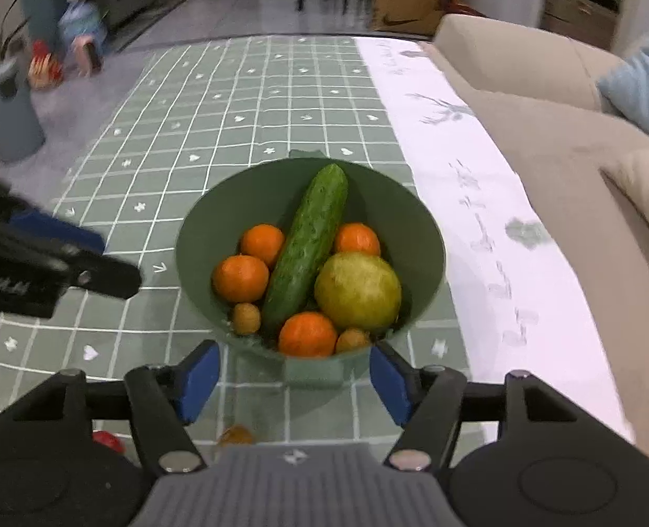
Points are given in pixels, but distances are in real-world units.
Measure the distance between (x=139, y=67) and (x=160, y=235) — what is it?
6.287ft

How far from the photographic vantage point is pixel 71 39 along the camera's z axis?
1.739m

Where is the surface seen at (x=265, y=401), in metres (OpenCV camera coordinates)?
(-0.042, 0.103, 0.276)

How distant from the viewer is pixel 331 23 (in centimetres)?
228.7

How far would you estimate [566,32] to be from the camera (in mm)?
2328

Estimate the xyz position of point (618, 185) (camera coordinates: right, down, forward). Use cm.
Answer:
(43.8, -11.0, 45.1)

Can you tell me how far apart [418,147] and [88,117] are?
155.4 centimetres

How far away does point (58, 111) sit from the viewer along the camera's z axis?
1497 mm

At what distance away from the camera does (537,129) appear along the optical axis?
0.566 meters

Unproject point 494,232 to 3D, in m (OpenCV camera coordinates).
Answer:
(0.186, -0.033, 0.401)

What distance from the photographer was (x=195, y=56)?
0.740 m

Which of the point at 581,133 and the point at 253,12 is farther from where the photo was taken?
the point at 253,12

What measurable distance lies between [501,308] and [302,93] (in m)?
0.460

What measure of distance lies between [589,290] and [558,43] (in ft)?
2.518

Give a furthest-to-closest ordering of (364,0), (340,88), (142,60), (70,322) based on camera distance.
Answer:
(364,0) → (142,60) → (340,88) → (70,322)

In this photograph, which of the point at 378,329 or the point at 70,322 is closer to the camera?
the point at 378,329

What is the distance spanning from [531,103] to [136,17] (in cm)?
346.1

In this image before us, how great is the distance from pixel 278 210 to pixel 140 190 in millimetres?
199

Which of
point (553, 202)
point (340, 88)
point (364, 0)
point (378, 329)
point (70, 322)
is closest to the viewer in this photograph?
point (378, 329)

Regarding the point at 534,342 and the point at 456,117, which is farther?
the point at 456,117

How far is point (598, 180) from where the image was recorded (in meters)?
0.471

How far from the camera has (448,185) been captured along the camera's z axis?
452 mm

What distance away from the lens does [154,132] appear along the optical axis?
0.523 metres
